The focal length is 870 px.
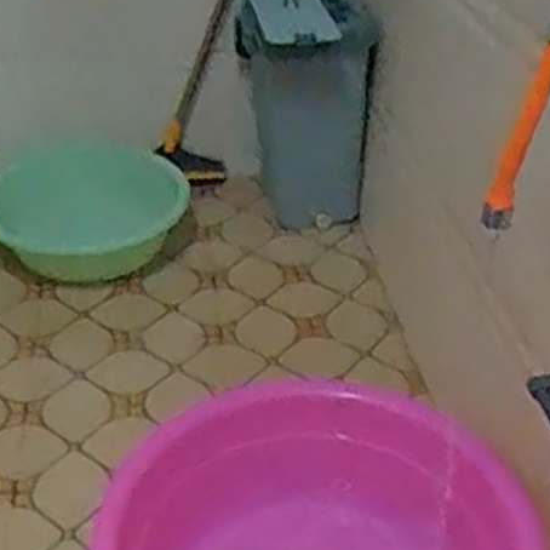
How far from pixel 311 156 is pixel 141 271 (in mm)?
370

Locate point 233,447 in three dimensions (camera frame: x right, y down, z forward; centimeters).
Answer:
(-5.0, 20.5, 103.7)

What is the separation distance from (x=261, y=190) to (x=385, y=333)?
0.420m

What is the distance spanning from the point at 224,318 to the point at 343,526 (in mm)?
463

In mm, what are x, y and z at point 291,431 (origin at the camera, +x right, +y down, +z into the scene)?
(19, 188, 1047)

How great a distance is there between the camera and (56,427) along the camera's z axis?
1232 mm

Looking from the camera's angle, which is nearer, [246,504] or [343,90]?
[246,504]

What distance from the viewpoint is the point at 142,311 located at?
1.405 meters

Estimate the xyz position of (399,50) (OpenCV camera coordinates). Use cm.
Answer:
(18.8, -34.1, 133.4)

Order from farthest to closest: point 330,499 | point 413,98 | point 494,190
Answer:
point 413,98
point 330,499
point 494,190

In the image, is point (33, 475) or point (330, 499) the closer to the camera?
point (330, 499)

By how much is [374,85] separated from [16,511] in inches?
32.50

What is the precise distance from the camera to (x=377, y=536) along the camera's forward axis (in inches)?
39.56

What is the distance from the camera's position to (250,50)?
148.8cm

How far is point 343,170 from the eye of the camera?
1552mm

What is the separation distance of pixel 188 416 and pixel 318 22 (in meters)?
0.663

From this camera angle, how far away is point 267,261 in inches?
59.06

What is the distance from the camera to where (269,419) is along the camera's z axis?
1.046 metres

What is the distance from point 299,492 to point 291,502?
15 mm

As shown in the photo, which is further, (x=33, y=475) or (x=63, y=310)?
(x=63, y=310)

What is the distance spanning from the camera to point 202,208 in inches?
64.63

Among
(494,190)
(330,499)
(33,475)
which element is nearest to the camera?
(494,190)

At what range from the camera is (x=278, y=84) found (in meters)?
1.549
